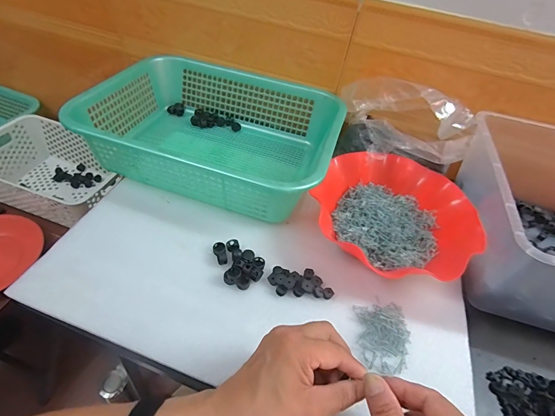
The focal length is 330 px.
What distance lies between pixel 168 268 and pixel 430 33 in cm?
50.5

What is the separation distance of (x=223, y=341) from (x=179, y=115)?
473 millimetres

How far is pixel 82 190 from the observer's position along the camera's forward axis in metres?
0.779

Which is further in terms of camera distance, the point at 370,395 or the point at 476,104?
the point at 476,104

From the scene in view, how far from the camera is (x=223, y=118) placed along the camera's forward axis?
2.201 ft

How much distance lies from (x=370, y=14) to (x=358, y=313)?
440 millimetres

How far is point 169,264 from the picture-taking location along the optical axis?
1.393 feet

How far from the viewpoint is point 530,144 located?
0.654m

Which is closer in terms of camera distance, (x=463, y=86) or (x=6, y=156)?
(x=463, y=86)

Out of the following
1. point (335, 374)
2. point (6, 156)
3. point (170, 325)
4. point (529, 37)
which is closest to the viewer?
point (335, 374)

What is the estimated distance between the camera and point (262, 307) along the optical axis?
0.405 meters

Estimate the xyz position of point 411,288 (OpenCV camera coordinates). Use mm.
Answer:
(172, 104, 442)

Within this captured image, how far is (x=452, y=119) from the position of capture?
0.518 metres

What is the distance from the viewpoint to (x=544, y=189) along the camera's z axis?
2.109 ft

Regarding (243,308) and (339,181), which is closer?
(243,308)

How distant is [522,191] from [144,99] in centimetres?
75.9

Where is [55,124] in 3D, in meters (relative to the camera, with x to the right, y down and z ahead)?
(-0.549, -0.206, 0.797)

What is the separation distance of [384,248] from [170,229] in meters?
0.297

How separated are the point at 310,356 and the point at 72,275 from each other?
1.012 ft

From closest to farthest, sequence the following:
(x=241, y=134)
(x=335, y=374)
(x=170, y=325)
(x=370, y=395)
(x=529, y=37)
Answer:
1. (x=370, y=395)
2. (x=335, y=374)
3. (x=170, y=325)
4. (x=529, y=37)
5. (x=241, y=134)

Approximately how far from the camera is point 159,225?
1.518 ft

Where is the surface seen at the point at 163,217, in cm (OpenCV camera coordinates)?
(-16.6, 1.4, 47.4)

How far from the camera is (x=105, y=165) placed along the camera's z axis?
20.10 inches
